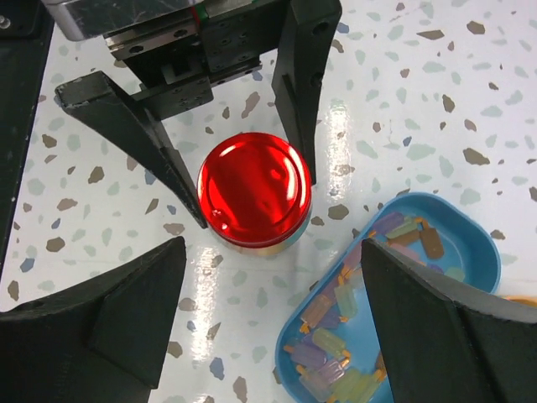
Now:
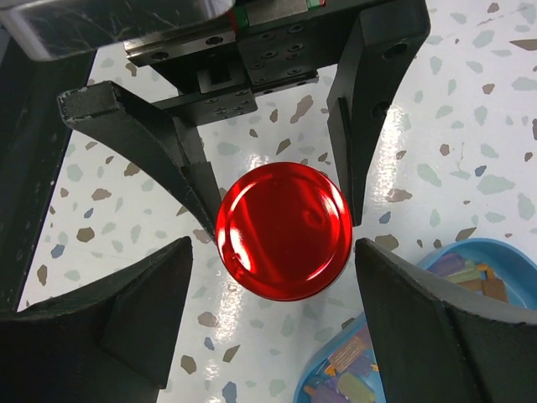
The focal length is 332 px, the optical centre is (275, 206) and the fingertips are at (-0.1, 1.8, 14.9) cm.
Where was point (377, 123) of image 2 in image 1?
[316, 91]
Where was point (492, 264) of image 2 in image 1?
[425, 217]
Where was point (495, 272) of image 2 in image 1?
[429, 222]
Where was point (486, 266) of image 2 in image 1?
[421, 218]
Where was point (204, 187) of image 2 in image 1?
[179, 167]
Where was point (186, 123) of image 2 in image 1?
[154, 116]
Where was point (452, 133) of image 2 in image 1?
[381, 112]
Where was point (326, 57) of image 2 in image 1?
[268, 43]
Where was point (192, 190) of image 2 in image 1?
[171, 168]
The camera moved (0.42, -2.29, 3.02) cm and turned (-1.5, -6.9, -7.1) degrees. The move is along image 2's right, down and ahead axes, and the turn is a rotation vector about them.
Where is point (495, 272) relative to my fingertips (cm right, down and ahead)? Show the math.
Same point in image 1: (429, 222)
Lens distortion: small
Without the rotation = (429, 222) rotated by (1.5, 6.9, 7.1) degrees = (477, 237)
Parallax in y = 237 − 272 = -35 px
Pixels from centre = 237 − 206 = 31 px
Depth = (focal length × move down − pixels from centre × move ahead) / parallax = (332 × (-2.29) − 31 × 3.02) / (-35) = (-760.28 − 93.62) / (-35) = -853.9 / (-35) = 24.4 cm
Right of the camera ≈ 16.5 cm
Down from the camera ≈ 4.9 cm
From the fingertips = (right, down, depth) − fingertips = (16.5, 4.9, 24.4) − (-0.1, 1.8, 14.9) = (16.6, 3.1, 9.5) cm
If I closed now, would that point be between the fingertips? no
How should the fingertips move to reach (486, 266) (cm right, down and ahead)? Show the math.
Same point in image 1: (421, 218)
Lens distortion: small
Without the rotation = (421, 218) rotated by (1.5, 6.9, 7.1) degrees = (469, 231)
Parallax in y = 231 − 266 = -35 px
Pixels from centre = 231 − 206 = 25 px
Depth = (focal length × move down − pixels from centre × move ahead) / parallax = (332 × (-2.29) − 25 × 3.02) / (-35) = (-760.28 − 75.5) / (-35) = -835.78 / (-35) = 23.9 cm
Right of the camera ≈ 15.4 cm
Down from the camera ≈ 4.4 cm
From the fingertips = (right, down, depth) − fingertips = (15.4, 4.4, 23.9) − (-0.1, 1.8, 14.9) = (15.5, 2.6, 9.0) cm
If I closed now, would that point be between the fingertips? no
